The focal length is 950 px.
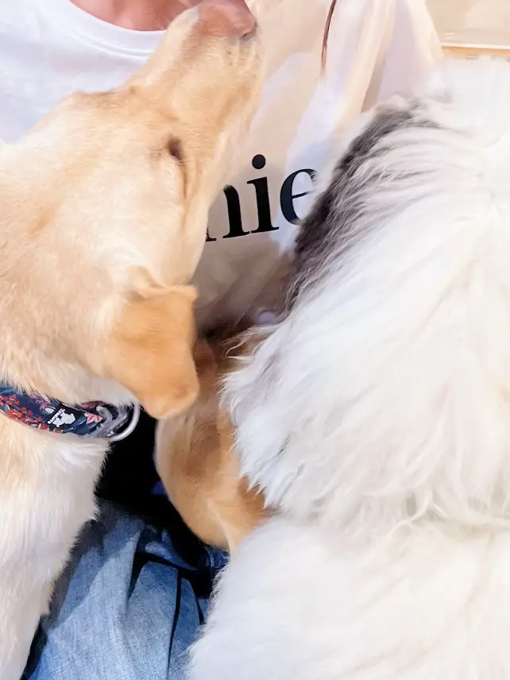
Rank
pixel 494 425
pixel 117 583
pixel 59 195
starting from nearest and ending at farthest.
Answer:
pixel 494 425
pixel 59 195
pixel 117 583

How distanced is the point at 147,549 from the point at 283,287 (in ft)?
1.16

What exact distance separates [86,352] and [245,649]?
0.88 feet

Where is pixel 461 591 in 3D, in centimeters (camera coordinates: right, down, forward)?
(14, 17, 63)

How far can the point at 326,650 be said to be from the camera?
2.18 ft

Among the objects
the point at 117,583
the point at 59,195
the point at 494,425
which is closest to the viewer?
the point at 494,425

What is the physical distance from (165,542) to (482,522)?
50cm

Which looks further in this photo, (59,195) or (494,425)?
(59,195)

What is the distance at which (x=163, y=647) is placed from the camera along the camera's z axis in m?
0.95

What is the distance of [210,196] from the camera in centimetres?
84

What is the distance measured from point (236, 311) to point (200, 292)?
0.06m

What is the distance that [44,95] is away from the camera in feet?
3.15

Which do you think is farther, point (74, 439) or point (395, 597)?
point (74, 439)

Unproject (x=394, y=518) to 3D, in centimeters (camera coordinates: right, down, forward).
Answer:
(10, 12, 65)

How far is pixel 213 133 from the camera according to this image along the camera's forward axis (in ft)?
2.72

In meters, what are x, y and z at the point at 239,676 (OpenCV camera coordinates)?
(-0.01, 0.26, 0.72)

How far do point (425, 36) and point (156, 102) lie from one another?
37 cm

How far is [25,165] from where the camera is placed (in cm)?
82

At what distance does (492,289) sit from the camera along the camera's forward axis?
619mm

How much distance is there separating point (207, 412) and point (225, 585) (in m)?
0.17

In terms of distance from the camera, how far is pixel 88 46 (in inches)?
36.0

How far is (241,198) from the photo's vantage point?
1.00 m

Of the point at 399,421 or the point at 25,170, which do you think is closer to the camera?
the point at 399,421
